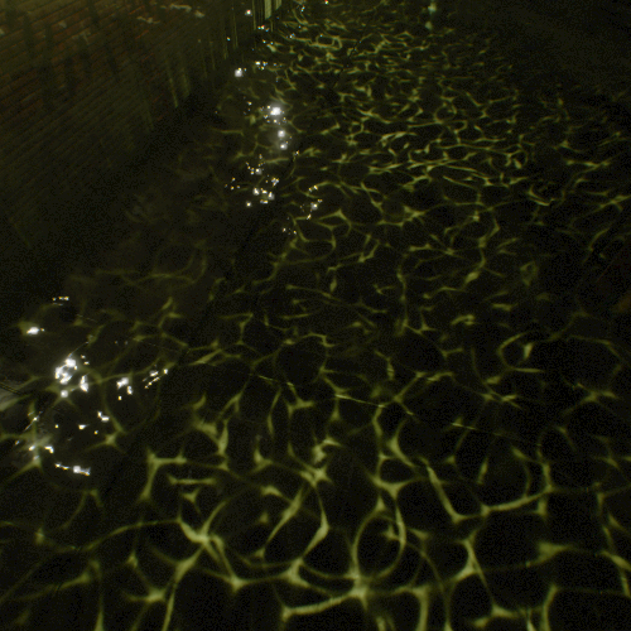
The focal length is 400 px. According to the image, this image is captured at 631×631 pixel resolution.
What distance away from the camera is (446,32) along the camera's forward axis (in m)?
14.5

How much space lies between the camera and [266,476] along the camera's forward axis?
4.57 metres

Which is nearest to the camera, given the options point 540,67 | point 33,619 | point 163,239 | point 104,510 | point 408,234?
point 33,619

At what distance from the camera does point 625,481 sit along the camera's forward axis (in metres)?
4.43

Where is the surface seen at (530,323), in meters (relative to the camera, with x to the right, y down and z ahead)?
(3.06, 0.15, 6.05)

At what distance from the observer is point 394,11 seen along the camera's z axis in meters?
15.3

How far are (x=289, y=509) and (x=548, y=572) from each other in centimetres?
261

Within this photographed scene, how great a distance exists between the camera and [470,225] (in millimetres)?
7714

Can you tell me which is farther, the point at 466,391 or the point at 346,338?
the point at 346,338

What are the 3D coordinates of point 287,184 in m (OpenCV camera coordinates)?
(-0.61, -2.59, 8.30)

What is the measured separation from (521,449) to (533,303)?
2464 mm

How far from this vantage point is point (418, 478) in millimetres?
4570

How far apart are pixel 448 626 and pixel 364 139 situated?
30.7 ft

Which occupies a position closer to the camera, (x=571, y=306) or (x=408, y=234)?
(x=571, y=306)

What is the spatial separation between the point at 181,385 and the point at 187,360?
0.41 metres

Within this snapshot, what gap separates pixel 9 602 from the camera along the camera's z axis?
339cm

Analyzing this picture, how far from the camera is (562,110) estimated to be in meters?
10.2

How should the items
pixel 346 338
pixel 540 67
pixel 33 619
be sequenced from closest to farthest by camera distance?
1. pixel 33 619
2. pixel 346 338
3. pixel 540 67

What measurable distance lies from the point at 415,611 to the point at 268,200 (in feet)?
21.9

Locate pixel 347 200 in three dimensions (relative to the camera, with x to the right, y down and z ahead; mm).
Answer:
(588, -2211, 8115)

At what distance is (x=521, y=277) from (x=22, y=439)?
7304 mm

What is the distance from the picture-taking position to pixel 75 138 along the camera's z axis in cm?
591
